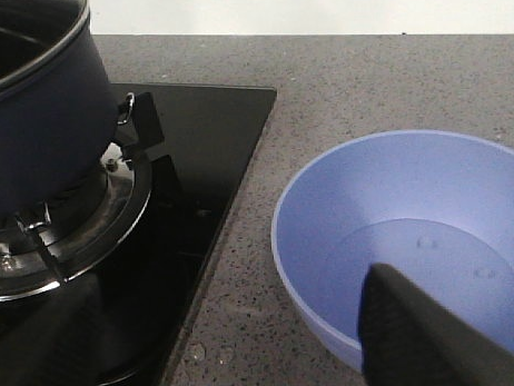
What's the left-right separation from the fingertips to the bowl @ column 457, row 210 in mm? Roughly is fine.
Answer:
right: 135
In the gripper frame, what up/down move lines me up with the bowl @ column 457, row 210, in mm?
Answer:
down: 70
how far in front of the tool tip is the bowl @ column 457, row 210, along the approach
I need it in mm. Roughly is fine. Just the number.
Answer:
192
